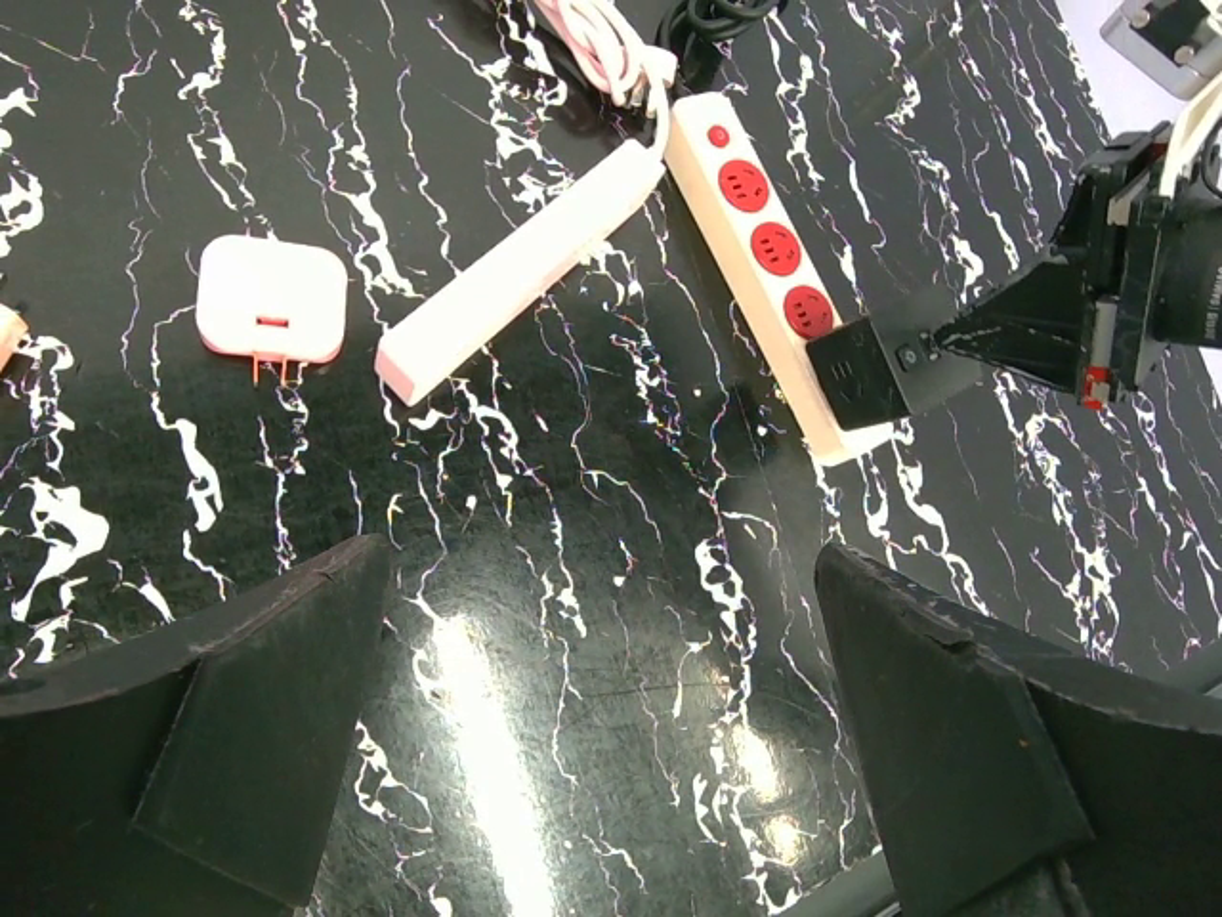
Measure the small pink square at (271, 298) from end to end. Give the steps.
Actual size ≈ 5.9 cm
Endpoints: (265, 363), (278, 241)
Apparent size = √((278 − 265)² + (363 − 241)²) = 123 px
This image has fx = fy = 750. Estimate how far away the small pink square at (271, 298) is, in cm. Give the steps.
Depth = focal length × actual size ÷ apparent size = 750 × 5.9 ÷ 123 = 36.0 cm
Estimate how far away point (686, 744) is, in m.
0.40
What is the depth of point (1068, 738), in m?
0.07
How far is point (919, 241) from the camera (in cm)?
56.4
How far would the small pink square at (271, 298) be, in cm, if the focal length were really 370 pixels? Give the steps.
Depth = focal length × actual size ÷ apparent size = 370 × 5.9 ÷ 123 = 17.7 cm
